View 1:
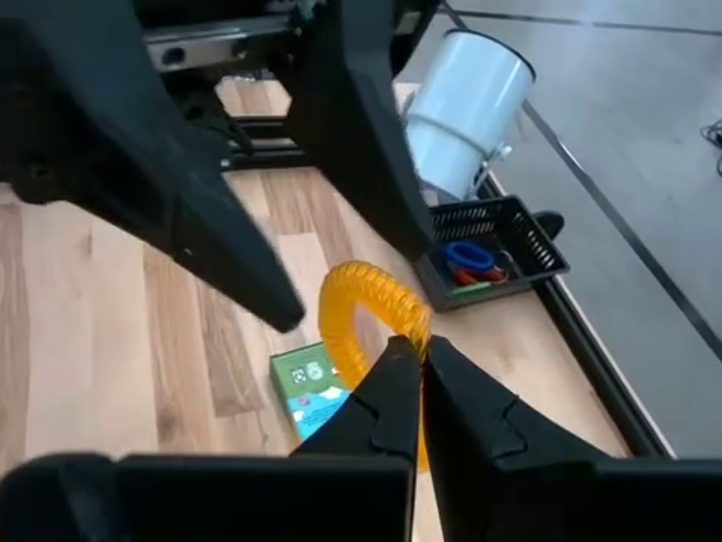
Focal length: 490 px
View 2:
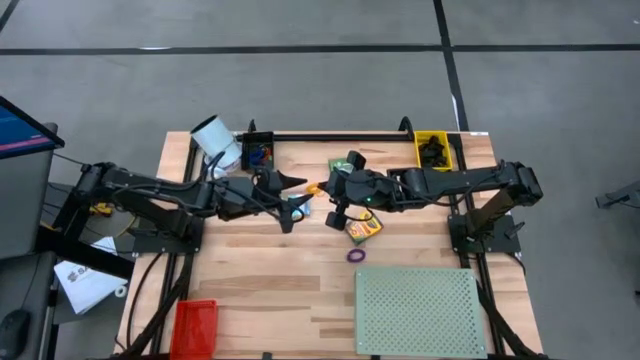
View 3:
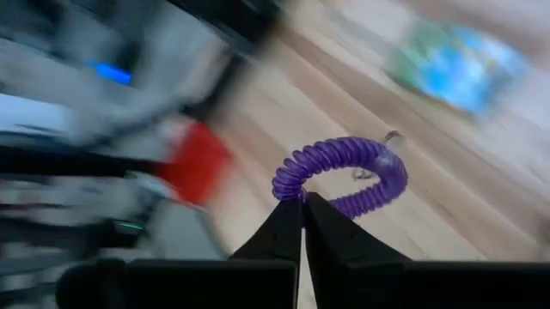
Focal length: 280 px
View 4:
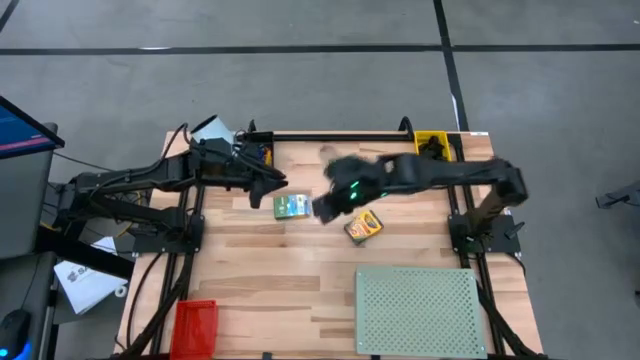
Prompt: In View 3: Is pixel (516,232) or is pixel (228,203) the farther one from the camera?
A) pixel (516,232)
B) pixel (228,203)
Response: B

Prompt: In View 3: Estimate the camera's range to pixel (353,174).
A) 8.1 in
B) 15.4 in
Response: B

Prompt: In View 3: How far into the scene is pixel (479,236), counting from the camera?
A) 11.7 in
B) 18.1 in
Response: A

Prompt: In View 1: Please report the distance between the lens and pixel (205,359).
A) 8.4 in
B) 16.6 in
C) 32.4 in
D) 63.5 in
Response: B

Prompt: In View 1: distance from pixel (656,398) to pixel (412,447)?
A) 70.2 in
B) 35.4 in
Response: A

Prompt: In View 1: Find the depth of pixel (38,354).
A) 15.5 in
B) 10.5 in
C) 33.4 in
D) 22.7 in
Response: A

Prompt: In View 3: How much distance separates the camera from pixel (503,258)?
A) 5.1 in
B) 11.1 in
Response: B

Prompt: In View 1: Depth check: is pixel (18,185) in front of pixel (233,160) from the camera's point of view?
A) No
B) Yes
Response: B

